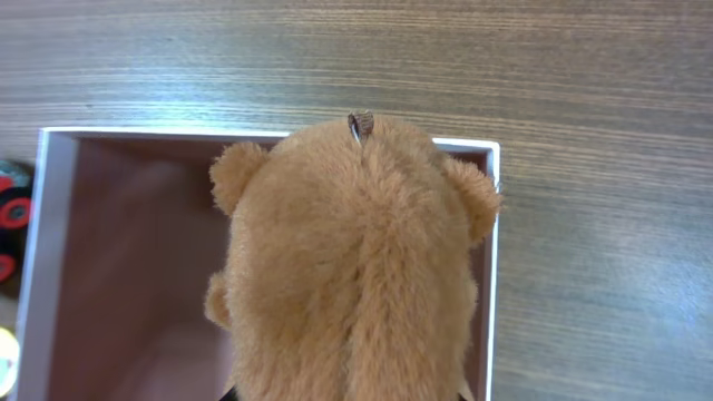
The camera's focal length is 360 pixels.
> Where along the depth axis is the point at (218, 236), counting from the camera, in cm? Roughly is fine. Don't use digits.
Twenty-three centimetres.
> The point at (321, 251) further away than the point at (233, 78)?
Nope.
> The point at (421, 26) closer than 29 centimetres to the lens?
Yep.
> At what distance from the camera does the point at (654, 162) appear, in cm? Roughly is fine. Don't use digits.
Twenty centimetres.
